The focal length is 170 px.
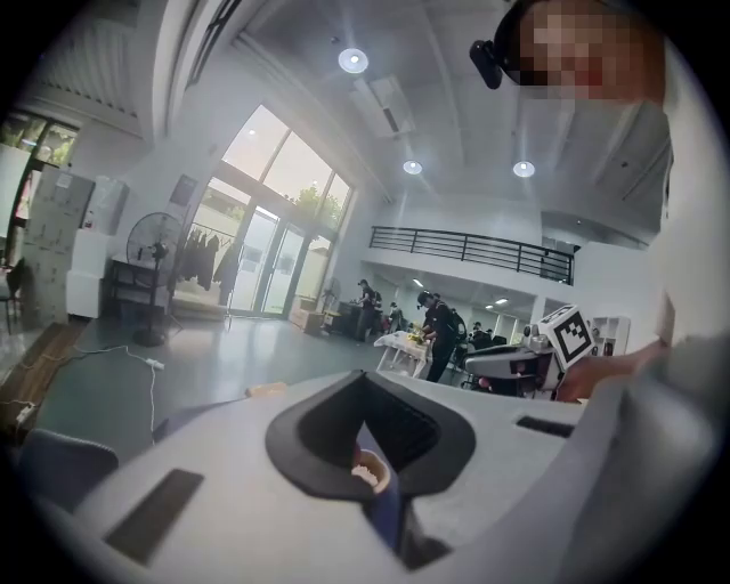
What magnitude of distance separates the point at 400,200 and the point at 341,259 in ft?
9.614

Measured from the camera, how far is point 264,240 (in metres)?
3.232

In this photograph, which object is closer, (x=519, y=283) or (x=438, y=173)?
(x=519, y=283)

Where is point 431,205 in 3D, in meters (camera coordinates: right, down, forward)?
(2.143, -2.580, 4.889)

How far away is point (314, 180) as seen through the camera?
383.2 cm

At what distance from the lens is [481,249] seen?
400.1cm

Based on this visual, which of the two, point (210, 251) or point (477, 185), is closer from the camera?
point (210, 251)

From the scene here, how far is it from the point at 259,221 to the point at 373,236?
3.591 metres

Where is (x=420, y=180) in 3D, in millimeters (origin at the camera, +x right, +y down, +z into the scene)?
(1750, -3300, 4648)

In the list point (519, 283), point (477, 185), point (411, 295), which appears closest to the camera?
point (519, 283)

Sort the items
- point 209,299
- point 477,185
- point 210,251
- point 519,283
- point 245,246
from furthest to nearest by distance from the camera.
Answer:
point 477,185 > point 519,283 > point 245,246 > point 209,299 > point 210,251

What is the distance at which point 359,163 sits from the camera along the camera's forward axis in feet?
14.045

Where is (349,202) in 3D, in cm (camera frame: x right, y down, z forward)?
(-41.4, -261.7, 492.7)

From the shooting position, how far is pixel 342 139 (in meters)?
3.353

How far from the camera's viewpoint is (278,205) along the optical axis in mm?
3289

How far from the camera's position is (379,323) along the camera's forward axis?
632.3cm

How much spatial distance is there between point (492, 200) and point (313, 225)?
5.162 meters

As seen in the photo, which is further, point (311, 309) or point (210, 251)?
point (311, 309)

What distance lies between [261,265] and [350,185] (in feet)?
11.606

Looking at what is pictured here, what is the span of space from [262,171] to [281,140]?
864 mm

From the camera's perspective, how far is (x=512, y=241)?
3.614 metres

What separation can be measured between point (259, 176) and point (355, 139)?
2.619 meters

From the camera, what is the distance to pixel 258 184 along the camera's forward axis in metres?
2.782
